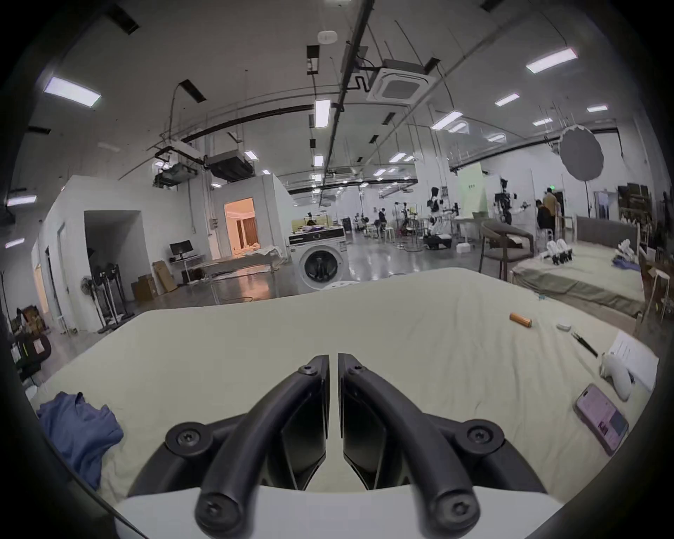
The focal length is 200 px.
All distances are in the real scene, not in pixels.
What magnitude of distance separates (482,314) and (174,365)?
94.2 cm

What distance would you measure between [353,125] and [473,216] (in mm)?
6300

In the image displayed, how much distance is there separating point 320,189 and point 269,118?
354.4 centimetres

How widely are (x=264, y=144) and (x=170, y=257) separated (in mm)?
6206

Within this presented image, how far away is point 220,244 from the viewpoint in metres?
6.408

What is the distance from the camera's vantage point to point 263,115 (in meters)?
3.478

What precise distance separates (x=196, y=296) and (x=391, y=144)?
9.310 m

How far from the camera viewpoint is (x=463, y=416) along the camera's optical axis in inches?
8.59

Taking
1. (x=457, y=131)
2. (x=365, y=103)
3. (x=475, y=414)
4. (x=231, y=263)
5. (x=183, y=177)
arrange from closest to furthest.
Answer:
(x=475, y=414)
(x=231, y=263)
(x=183, y=177)
(x=365, y=103)
(x=457, y=131)

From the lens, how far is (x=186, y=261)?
4863 millimetres

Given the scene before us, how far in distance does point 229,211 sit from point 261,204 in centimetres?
137.0

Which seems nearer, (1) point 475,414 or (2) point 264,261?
(1) point 475,414

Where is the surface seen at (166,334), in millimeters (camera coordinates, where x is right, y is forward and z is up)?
(-724, 612, -275)

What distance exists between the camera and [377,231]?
7868mm

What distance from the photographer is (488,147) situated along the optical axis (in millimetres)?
6860

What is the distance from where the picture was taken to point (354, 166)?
26.362 feet

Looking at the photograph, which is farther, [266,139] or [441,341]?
[266,139]

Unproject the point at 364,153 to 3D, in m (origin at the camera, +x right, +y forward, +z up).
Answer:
(1.282, 8.350, 5.497)

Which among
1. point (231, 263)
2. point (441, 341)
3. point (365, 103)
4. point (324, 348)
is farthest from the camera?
point (365, 103)

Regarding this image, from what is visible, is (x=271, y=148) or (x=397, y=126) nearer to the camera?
(x=397, y=126)

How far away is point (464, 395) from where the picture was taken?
10.18 inches

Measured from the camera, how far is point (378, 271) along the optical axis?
352.8 cm

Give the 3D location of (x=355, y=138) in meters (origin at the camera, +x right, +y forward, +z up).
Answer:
(0.844, 8.025, 6.158)
